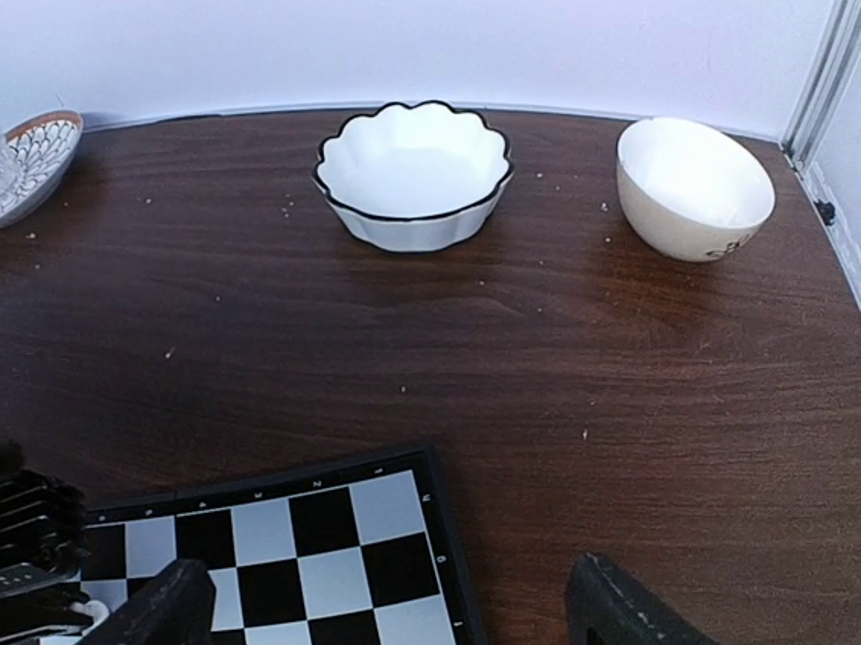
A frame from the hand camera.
what sideways move puts the gripper in line with the scalloped white bowl near (413, 178) in centimetres? A rough figure will do.
Right 2 centimetres
Estimate depth: the scalloped white bowl near (413, 178). Measure in centimetres. A rough figure will do.
39 centimetres
Based on the wrist camera, what up or down move of the end effector aligns it with the scalloped white bowl near (413, 178) in centimetres? A rough figure will do.
Up 3 centimetres
